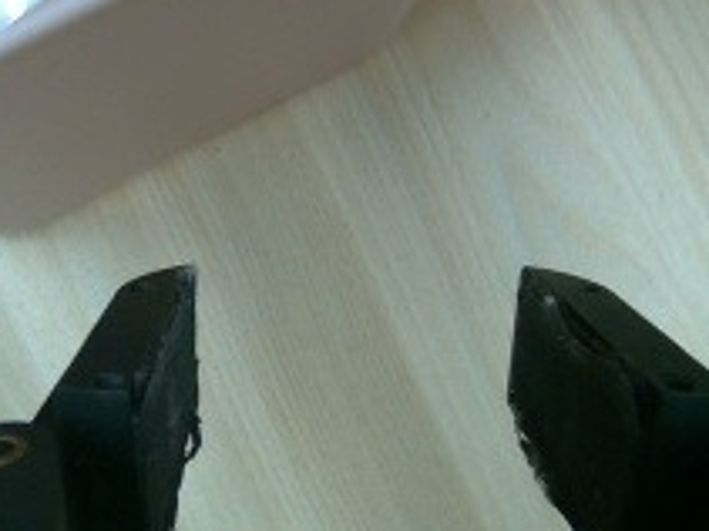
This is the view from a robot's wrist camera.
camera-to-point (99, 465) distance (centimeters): 7.0
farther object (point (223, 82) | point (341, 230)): point (341, 230)
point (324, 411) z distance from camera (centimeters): 21.7
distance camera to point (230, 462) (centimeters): 21.4
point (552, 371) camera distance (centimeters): 8.9
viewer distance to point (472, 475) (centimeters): 22.3
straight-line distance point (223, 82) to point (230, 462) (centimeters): 11.5
